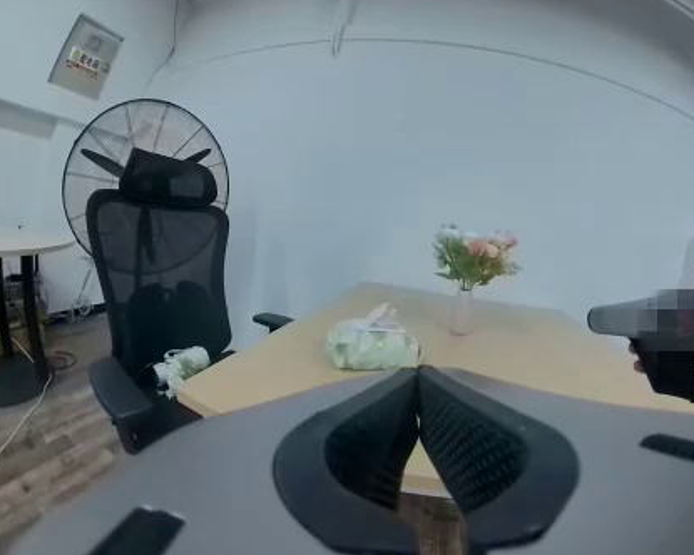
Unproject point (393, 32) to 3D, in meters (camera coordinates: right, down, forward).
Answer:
(0.178, -1.420, 1.072)

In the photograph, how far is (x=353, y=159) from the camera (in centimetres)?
122.4

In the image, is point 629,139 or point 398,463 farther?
point 629,139

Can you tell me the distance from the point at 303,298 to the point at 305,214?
44.4cm

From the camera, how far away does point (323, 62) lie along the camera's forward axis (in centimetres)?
123.0

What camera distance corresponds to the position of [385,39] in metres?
1.094

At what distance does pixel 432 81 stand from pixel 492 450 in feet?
4.941

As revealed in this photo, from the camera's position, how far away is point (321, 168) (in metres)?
1.287

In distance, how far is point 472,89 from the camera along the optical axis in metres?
0.975

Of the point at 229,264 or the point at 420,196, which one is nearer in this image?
the point at 420,196

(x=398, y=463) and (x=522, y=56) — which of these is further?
(x=522, y=56)

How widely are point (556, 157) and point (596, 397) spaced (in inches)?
45.55

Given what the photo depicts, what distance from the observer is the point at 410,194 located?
1144mm

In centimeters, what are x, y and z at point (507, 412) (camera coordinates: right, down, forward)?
(4.7, 4.4, 6.3)

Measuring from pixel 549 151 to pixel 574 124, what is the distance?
24.6 centimetres

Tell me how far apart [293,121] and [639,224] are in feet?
6.709

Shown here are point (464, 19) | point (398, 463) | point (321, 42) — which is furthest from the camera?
point (321, 42)

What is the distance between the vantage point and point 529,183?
3.087 feet

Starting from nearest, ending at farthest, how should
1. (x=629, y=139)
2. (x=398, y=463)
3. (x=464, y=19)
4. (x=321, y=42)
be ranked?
(x=398, y=463), (x=629, y=139), (x=464, y=19), (x=321, y=42)

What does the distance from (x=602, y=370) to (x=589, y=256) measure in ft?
2.735

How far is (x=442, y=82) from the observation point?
3.357ft

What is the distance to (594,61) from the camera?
0.681 meters

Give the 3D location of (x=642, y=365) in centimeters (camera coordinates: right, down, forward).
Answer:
(22.9, 8.3, 11.2)
